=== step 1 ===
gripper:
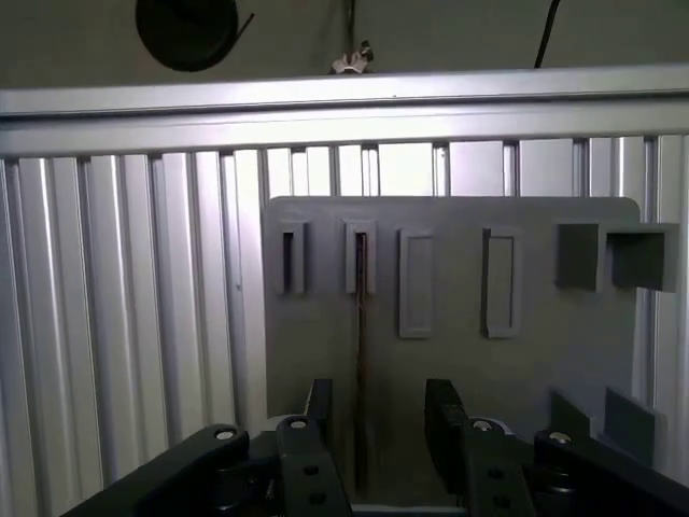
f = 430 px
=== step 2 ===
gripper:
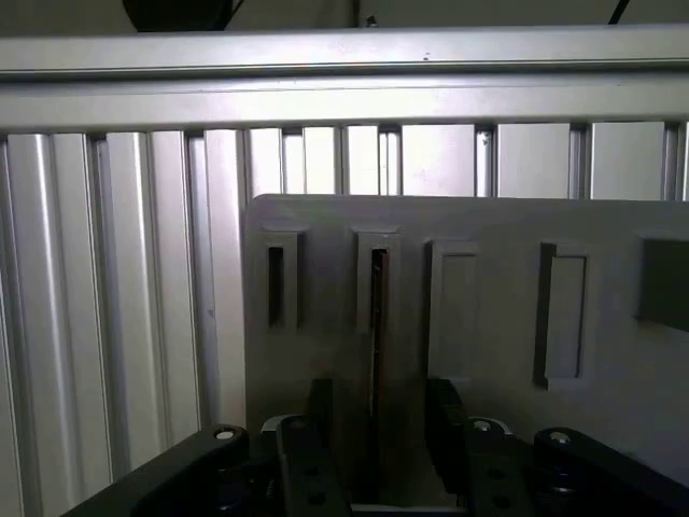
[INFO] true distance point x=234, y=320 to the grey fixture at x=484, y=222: 11.0 centimetres
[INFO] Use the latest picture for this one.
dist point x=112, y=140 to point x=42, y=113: 2.9 centimetres
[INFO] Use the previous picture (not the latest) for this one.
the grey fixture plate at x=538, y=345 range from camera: 23.6 centimetres
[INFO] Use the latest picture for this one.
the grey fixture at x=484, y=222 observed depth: 16.6 centimetres
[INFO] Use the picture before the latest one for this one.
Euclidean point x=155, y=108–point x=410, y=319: 18.0 centimetres
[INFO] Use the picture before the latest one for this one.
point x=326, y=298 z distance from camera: 23.2 centimetres
